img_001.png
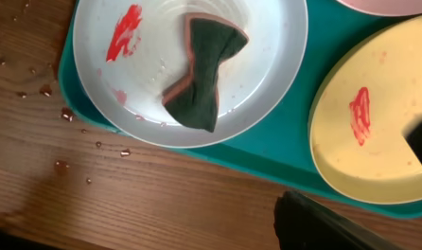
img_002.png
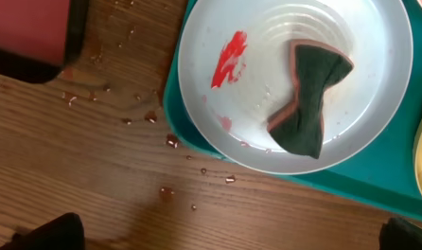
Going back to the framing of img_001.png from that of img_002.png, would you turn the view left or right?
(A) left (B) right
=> B
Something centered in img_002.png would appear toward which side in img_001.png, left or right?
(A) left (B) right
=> A
